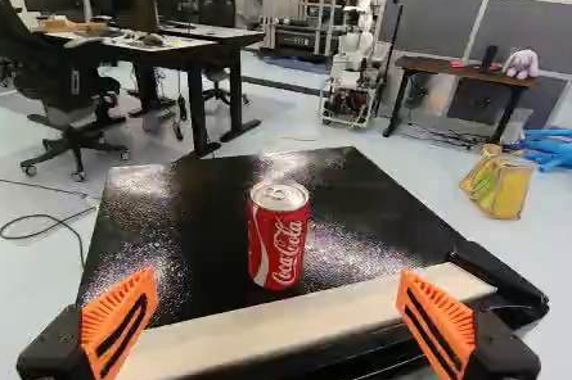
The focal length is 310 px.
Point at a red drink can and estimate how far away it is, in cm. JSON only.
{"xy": [278, 236], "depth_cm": 28.0}
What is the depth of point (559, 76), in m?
2.657
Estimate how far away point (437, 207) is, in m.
1.984
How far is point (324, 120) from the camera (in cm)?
319.1
